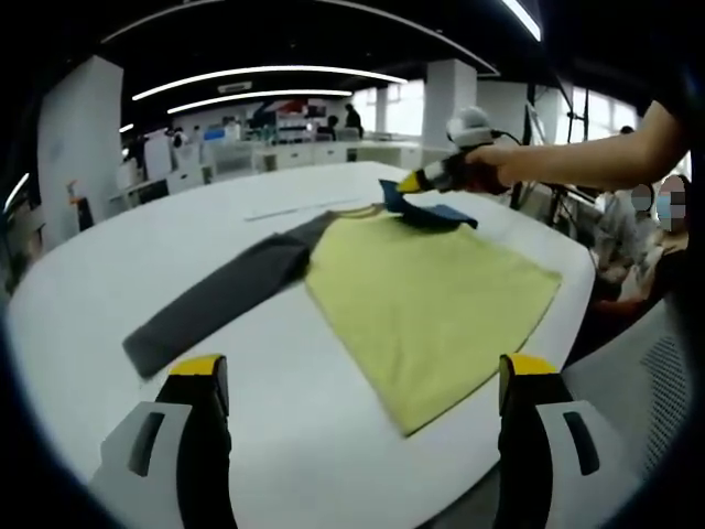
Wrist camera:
| distant one of pixel (300, 69), the white pillar at (451, 99) | pixel (300, 69) |
| distance from camera to pixel (277, 218) (metres) | 0.49 |
| pixel (217, 150) compared to pixel (429, 73), nearer | pixel (217, 150) |
| more distant of pixel (403, 165) / pixel (479, 430) | pixel (403, 165) |
| pixel (311, 217) depth (from camera) (metres) | 0.50 |
| pixel (479, 430) ↔ the white pillar at (451, 99) distance (metres) | 4.55 |
